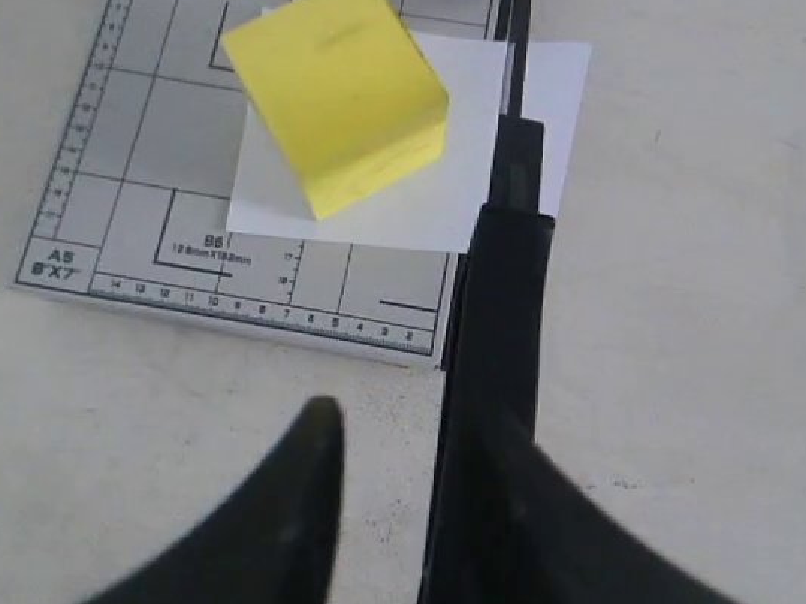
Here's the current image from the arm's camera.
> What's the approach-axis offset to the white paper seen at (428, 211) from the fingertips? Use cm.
19 cm
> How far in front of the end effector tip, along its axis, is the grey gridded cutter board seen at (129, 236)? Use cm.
19 cm
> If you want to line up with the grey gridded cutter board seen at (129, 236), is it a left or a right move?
left
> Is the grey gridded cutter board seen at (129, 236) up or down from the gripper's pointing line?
down
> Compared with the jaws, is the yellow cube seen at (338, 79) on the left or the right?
left
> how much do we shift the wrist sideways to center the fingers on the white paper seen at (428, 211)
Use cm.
right 1 cm
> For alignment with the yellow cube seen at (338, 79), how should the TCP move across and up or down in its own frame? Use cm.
left 2 cm; up 4 cm
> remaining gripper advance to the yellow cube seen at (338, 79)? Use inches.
6 in
